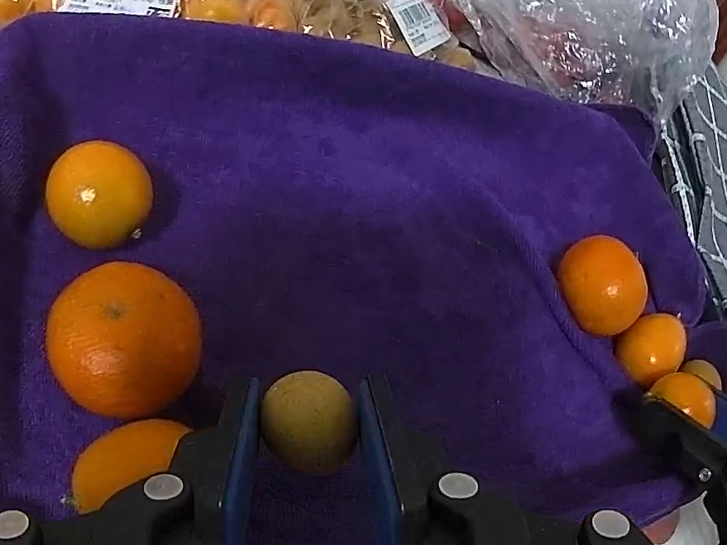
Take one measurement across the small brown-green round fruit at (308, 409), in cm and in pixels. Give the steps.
Actual size ≈ 2.5 cm
Endpoints: (308, 370), (308, 473)
Apparent size = 473 - 370 = 103 px
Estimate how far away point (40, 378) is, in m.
0.128
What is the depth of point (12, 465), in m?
0.110
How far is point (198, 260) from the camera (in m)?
0.166
